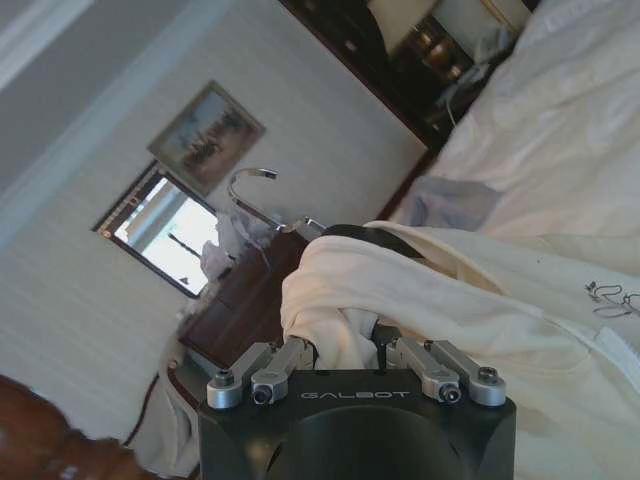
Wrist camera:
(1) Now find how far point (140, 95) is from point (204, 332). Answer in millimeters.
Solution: Roughly 1948 mm in a straight line.
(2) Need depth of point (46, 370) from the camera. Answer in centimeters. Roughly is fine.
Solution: Estimated at 295 cm.
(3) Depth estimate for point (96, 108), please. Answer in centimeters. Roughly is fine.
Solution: Maybe 301 cm.
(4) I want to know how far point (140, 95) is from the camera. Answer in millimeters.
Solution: Depth: 3136 mm.
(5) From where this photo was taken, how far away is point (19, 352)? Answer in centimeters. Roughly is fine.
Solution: It's 290 cm away.
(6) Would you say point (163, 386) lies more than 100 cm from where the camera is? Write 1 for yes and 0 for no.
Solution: 1
